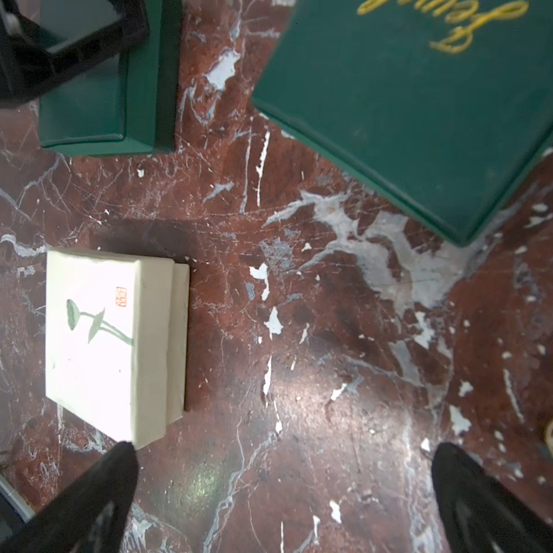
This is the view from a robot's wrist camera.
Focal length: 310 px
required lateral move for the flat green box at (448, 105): right
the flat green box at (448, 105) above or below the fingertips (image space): above
